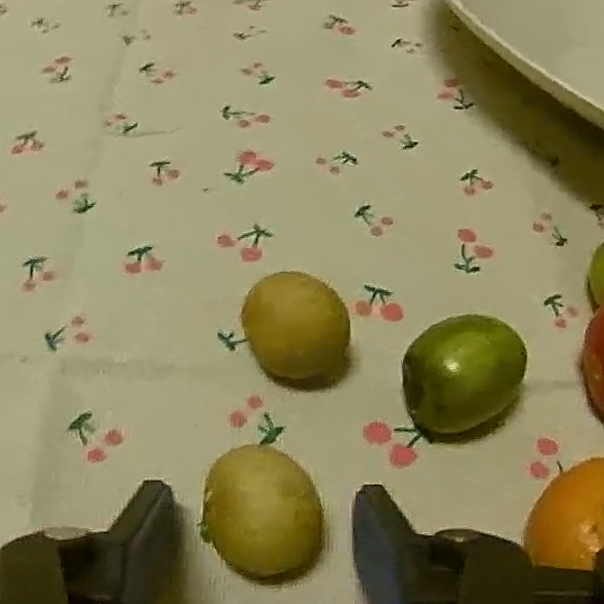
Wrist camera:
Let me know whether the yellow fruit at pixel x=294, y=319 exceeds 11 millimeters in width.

yes

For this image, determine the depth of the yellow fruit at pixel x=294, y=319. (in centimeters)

approx. 18.1 centimeters

